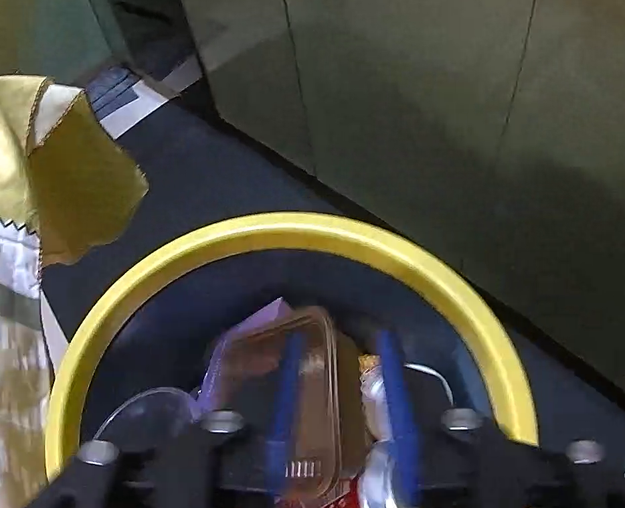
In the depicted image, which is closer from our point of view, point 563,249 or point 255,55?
point 563,249

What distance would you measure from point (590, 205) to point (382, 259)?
0.415 metres

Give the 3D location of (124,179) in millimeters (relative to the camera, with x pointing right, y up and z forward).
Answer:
(-221, 85, 443)

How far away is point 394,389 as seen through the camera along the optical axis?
3.71 inches

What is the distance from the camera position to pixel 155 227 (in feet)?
3.623

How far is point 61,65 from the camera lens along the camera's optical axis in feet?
4.603

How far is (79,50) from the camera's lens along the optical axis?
55.94 inches

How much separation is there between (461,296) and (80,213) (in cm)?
40.9

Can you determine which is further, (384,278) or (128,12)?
(128,12)

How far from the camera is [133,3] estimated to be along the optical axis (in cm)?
103.8

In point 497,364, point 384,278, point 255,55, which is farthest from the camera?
point 255,55

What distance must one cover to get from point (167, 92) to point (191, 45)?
453mm

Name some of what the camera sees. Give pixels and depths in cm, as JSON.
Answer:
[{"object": "yellow-rimmed bin", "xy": [286, 231], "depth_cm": 21.7}]

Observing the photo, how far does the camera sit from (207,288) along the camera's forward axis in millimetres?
236

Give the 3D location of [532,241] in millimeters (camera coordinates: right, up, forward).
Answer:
(348, 18, 589)

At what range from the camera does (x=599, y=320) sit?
22.70 inches

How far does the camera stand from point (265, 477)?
0.069 metres

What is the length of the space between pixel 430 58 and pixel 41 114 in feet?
1.519
